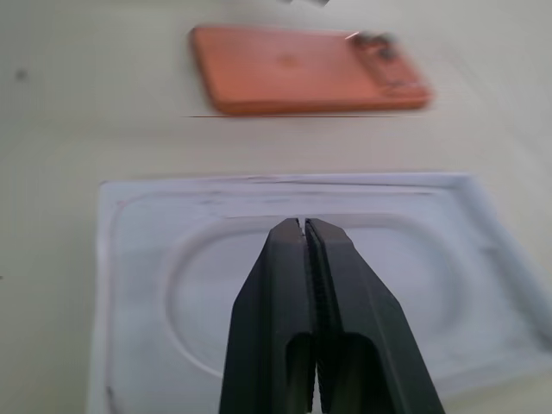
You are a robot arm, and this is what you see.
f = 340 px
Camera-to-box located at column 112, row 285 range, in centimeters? 11.6 cm.
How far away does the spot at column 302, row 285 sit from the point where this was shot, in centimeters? 6.5 cm.
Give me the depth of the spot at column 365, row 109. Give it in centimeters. 23.3 cm.
